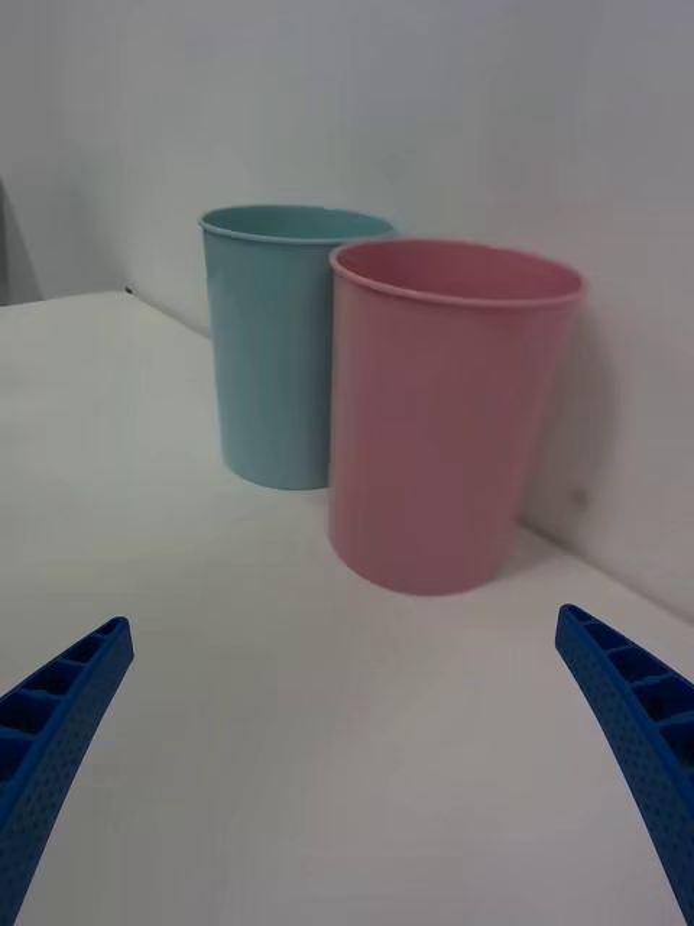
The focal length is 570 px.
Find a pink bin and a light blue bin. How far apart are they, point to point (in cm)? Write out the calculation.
Pink bin: at (434, 434), depth ≈ 35.0 cm
Light blue bin: at (275, 360), depth ≈ 45.4 cm
Offset across the image ≈ 12.7 cm
Depth offset = 45.4 - 35.0 = 10.4 cm
Straight-line distance = √(offset across the image² + depth offset²) = √(12.7² + 10.4²) = 16.4 cm
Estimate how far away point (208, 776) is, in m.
0.300
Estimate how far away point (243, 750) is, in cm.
31.3
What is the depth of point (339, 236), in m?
0.534
